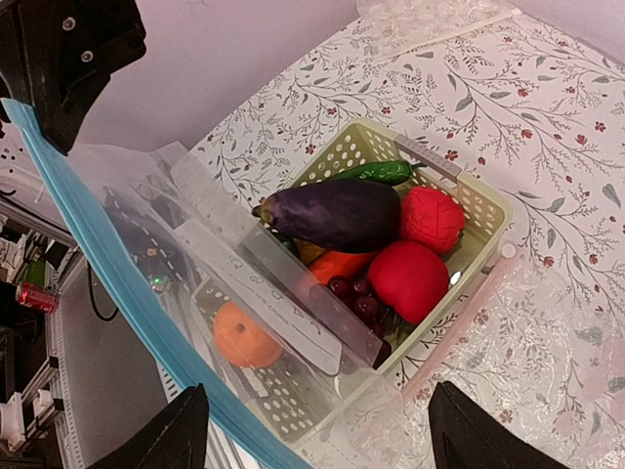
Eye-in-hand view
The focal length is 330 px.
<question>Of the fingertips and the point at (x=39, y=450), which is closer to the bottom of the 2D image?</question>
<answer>The point at (x=39, y=450) is closer to the bottom edge than the fingertips.</answer>
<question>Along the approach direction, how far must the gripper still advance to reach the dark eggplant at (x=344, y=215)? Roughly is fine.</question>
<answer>Around 8 inches to go.</answer>
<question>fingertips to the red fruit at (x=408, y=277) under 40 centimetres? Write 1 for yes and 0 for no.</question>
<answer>1</answer>
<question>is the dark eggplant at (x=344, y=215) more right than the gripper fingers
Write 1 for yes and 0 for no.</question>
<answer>1</answer>
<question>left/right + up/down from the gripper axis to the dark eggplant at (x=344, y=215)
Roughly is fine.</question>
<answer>The gripper should go 1 inch to the right and 1 inch down.</answer>
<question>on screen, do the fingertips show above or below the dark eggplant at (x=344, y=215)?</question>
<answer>The fingertips appear below the dark eggplant at (x=344, y=215) in the picture.</answer>
